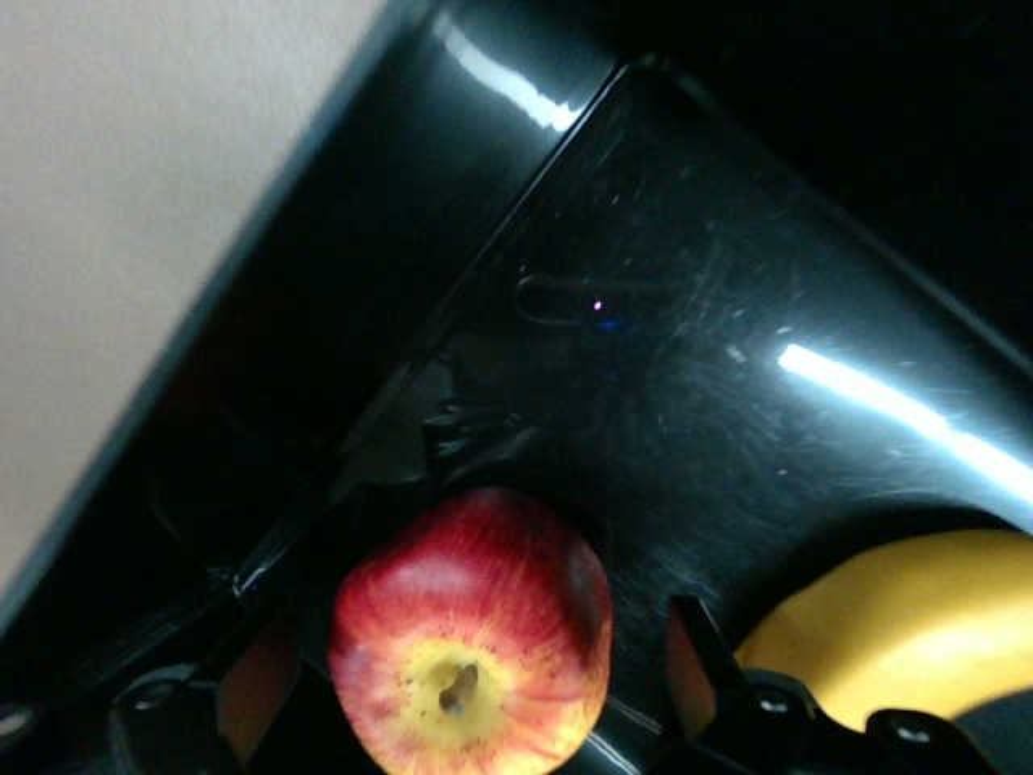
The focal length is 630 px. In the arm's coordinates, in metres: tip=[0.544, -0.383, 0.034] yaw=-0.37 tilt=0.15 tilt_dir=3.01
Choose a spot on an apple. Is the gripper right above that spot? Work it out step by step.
Apple: at (472, 632)
Going straight down, the gripper lands at: (482, 631)
Error right in the picture ≈ 0.004 m
Error up in the picture ≈ 0.014 m
Picture right, in the arm's axes = (cos(yaw), sin(yaw)) = (cos(-0.37), sin(-0.37)) = (0.932, -0.362)
Picture up, in the arm's axes = (-sin(yaw), cos(yaw)) = (0.362, 0.932)
Move = error right × picture right + error up × picture up = 0.004 × (0.932, -0.362) + 0.014 × (0.362, 0.932) = (0.009, 0.012) m
Target = tip + move = (0.544, -0.383) + (0.009, 0.012) = (0.553, -0.371) m
Length of the move = √(0.009² + 0.012²) = 0.015 m
Lined up (within 0.02 m)? 0.015 < 0.02, so yes
